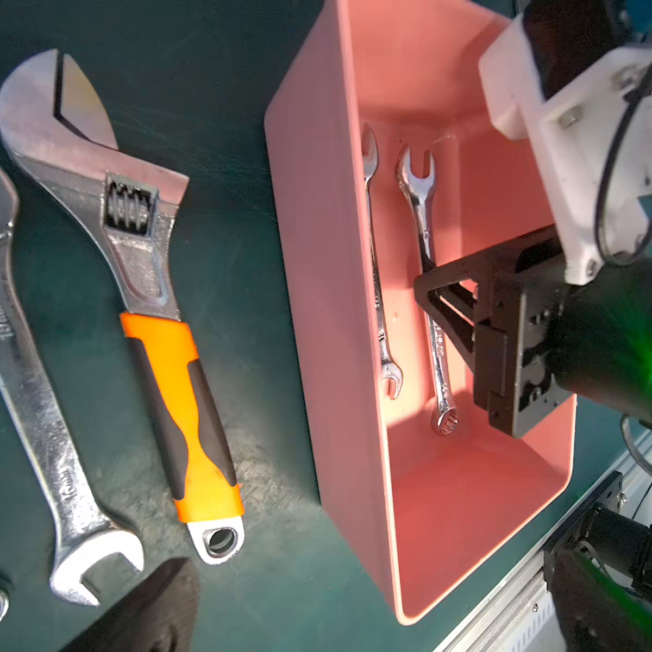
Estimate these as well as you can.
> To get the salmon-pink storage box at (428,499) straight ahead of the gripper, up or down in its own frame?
Down.
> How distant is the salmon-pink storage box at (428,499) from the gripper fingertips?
Roughly 15.5cm.
